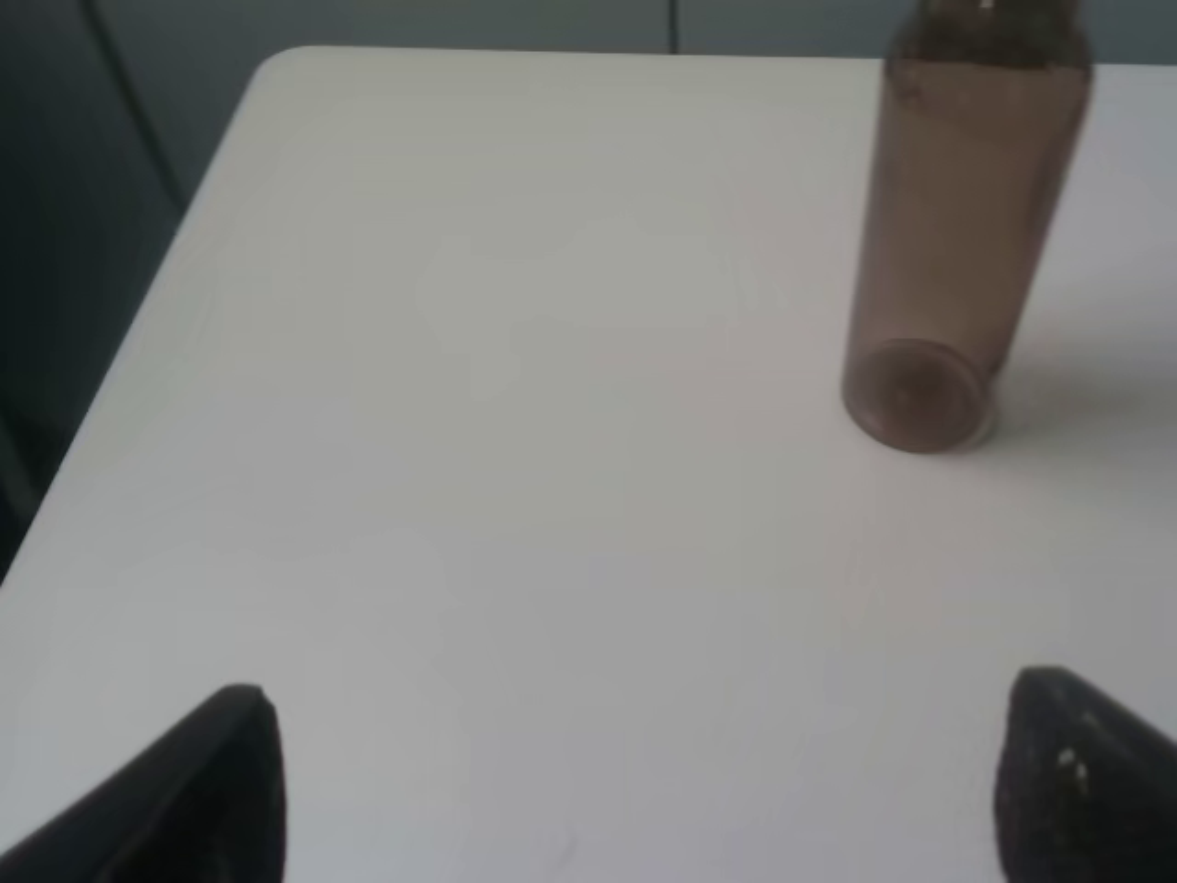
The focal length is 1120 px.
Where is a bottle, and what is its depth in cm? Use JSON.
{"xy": [957, 241], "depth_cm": 36.7}
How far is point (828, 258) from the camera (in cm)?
53.6
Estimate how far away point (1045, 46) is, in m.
0.321
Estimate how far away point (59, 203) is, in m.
0.882
